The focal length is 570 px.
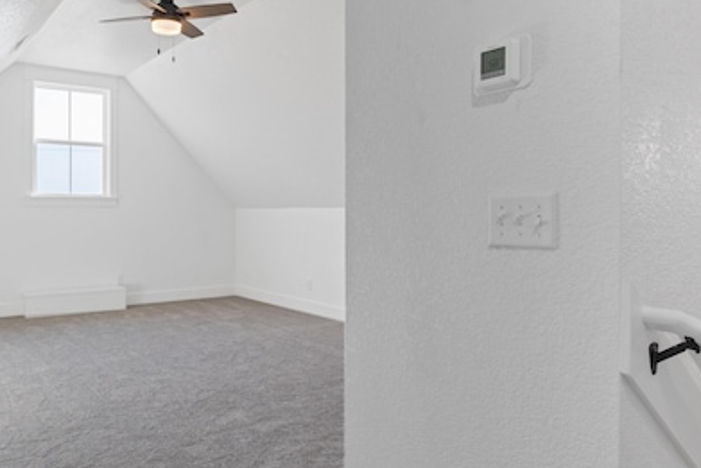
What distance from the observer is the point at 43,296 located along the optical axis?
5781mm

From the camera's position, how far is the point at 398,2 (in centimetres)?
150

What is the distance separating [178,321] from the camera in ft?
18.6

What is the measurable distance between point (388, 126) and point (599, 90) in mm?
554

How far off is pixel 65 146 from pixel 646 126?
6.43 m

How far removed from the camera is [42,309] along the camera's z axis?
228 inches

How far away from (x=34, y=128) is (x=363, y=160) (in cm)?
572

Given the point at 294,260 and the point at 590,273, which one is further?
the point at 294,260

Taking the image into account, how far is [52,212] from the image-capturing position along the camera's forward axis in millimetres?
6051

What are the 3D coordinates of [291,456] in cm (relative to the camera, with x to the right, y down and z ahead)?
(-28, 101, 260)

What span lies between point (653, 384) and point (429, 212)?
0.57 metres

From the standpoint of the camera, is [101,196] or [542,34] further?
[101,196]

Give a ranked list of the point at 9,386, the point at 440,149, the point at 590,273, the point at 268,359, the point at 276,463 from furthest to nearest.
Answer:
the point at 268,359 → the point at 9,386 → the point at 276,463 → the point at 440,149 → the point at 590,273

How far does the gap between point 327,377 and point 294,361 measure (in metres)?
0.47

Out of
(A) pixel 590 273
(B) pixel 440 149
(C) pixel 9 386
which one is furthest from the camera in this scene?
(C) pixel 9 386

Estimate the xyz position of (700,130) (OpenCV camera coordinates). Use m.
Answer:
(0.73, -0.22, 1.29)

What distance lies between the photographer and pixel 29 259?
5.89 meters

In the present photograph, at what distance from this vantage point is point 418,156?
4.75 ft

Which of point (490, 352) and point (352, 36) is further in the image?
point (352, 36)

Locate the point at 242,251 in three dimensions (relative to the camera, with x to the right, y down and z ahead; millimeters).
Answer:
(-1470, 236, 7533)

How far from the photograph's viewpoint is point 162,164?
6938 mm

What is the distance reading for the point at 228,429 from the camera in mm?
2897

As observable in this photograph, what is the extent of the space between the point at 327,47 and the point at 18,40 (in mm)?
2270
